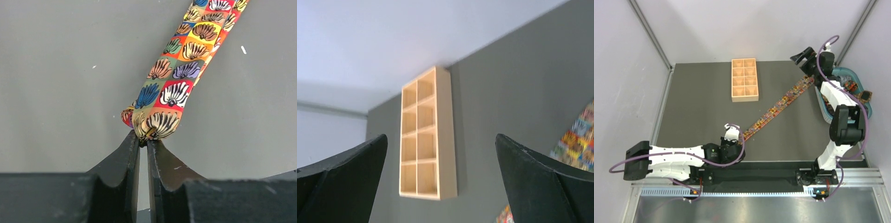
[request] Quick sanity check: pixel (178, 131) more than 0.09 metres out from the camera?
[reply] yes
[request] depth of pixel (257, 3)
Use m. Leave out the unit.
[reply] 0.222
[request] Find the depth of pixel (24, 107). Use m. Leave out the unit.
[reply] 0.230
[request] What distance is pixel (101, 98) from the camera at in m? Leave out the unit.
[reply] 0.226
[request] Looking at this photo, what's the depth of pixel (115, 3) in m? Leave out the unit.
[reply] 0.227
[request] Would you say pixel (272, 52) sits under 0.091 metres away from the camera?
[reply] no
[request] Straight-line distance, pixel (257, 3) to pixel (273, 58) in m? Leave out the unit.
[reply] 0.056
